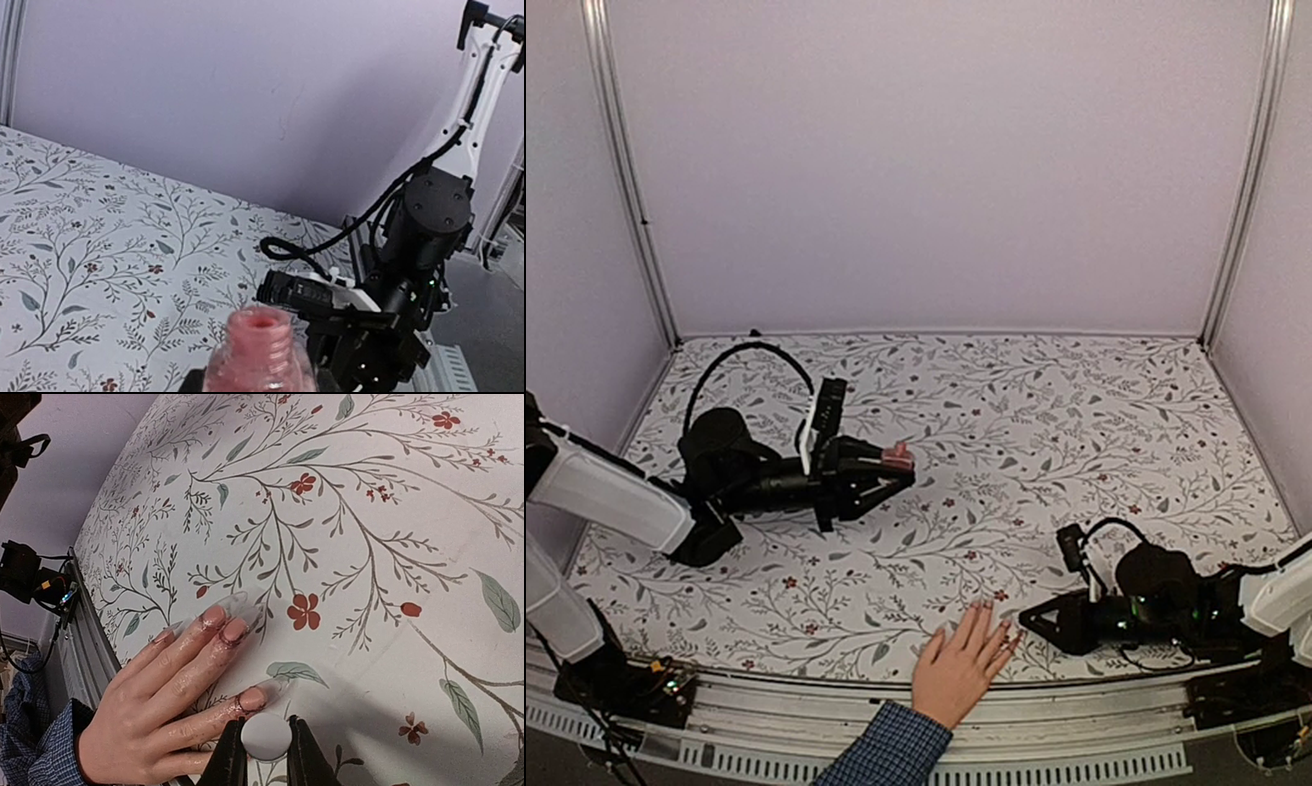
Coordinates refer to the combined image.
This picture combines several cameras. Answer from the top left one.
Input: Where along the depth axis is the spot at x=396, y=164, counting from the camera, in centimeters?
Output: It's about 71.9 cm away.
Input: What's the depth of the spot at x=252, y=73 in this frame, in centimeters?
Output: Roughly 68.2 cm.
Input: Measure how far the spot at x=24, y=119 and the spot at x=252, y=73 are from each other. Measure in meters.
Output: ~0.478 m
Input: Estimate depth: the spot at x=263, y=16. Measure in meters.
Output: The spot at x=263, y=16 sits about 0.645 m away.
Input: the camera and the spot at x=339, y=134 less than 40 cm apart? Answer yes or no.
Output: No
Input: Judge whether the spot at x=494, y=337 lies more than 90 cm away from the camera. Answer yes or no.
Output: No
